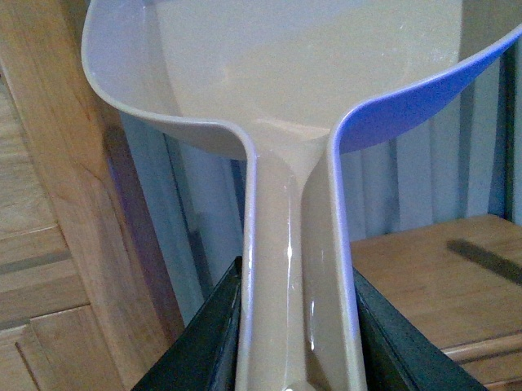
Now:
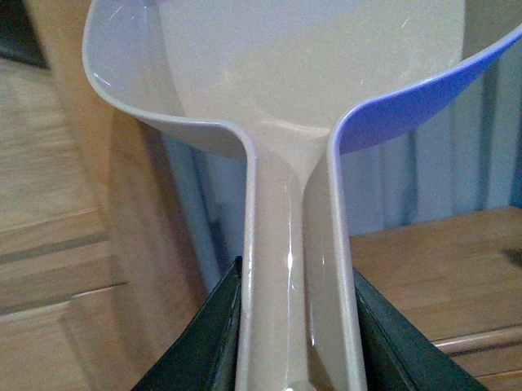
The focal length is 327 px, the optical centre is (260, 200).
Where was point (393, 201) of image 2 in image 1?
[375, 211]
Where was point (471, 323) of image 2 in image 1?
[452, 334]
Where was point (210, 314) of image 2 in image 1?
on the gripper
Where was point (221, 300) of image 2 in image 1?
on the gripper
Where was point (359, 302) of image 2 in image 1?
on the gripper
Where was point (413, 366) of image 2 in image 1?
on the gripper
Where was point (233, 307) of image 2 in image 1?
on the gripper
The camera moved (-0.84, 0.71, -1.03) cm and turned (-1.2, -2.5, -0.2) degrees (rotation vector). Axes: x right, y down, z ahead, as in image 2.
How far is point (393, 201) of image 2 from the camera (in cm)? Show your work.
Match in image 1: (375, 211)
Lens distortion: small
Corrected for the turn = (375, 211) rotated by (1.2, 2.5, 0.2) degrees = (391, 205)
Shift in y = 205 - 201 = 4 px, too small to triangulate
Depth by eye ~ 82.0 cm
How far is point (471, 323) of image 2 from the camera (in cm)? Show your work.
Match in image 1: (452, 334)
Lens distortion: small
Corrected for the turn = (452, 334) rotated by (1.2, 2.5, 0.2) degrees = (469, 330)
Shift in y = 330 - 323 = 7 px, too small to triangulate
Depth by eye ~ 51.1 cm
